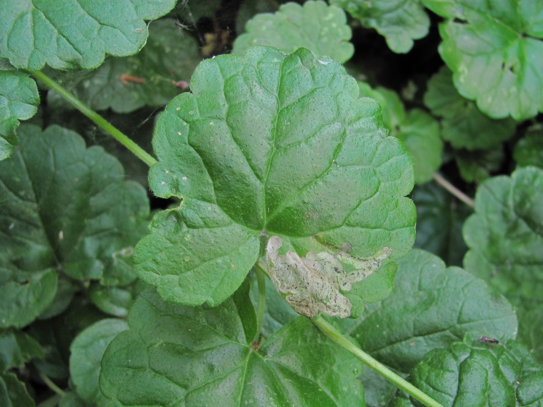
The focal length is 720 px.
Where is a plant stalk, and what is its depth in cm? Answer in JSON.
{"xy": [97, 119], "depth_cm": 9.3}
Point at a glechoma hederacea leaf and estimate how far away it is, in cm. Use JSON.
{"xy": [271, 175], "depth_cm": 8.1}
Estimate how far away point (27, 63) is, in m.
0.083
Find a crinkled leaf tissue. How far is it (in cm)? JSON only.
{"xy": [318, 277], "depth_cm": 7.9}
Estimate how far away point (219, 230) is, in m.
0.079
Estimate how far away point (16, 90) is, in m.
0.084
